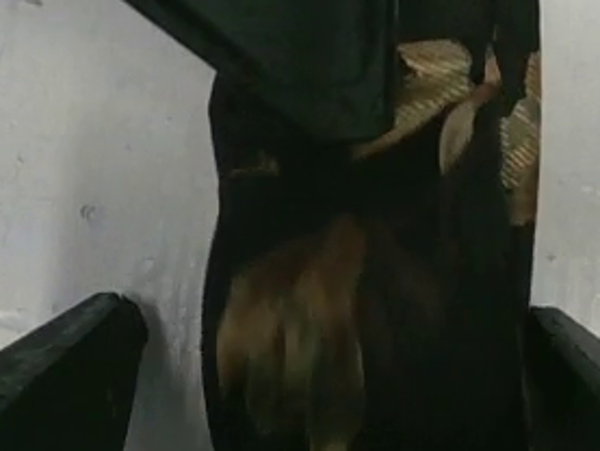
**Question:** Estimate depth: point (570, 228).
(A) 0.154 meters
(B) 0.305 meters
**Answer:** (A) 0.154 meters

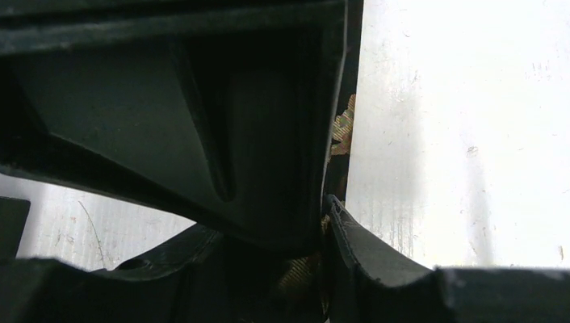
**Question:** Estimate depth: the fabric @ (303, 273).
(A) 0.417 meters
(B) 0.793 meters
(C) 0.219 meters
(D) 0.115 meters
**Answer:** (D) 0.115 meters

